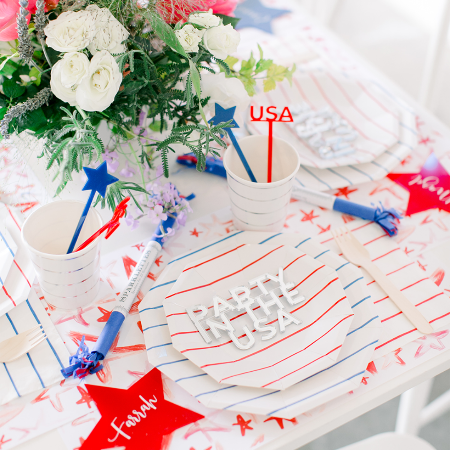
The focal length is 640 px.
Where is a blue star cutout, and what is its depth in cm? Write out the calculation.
Location: (98, 179)
Opposite edges: (81, 189), (111, 175)
Size in the image = sqrt((111 - 81)^2 + (189 - 175)^2) = 33 px
Real size ≈ 3.2 cm
Distance from the camera = focal length * real size / size in the image = 640 * 3.2 / 33 = 62.1 cm
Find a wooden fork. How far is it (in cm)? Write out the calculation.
Location: (378, 276)
Opposite edges: (336, 229), (430, 332)
Size in the image = sqrt((430 - 336)^2 + (332 - 229)^2) = 139 px
Real size ≈ 15.0 cm
Distance from the camera = focal length * real size / size in the image = 640 * 15.0 / 139 = 69.1 cm
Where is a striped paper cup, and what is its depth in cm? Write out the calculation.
Location: (53, 258)
Opposite edges: (53, 202), (75, 307)
Size in the image = sqrt((75 - 53)^2 + (307 - 202)^2) = 107 px
Real size ≈ 10.7 cm
Distance from the camera = focal length * real size / size in the image = 640 * 10.7 / 107 = 64.0 cm
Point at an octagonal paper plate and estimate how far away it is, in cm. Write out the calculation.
Location: (265, 397)
Opposite edges: (145, 336), (377, 339)
Size in the image = sqrt((377 - 145)^2 + (339 - 336)^2) = 232 px
Real size ≈ 21.7 cm
Distance from the camera = focal length * real size / size in the image = 640 * 21.7 / 232 = 59.9 cm
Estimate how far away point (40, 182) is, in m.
0.775
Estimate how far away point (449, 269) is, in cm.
69.8
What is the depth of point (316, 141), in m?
0.820
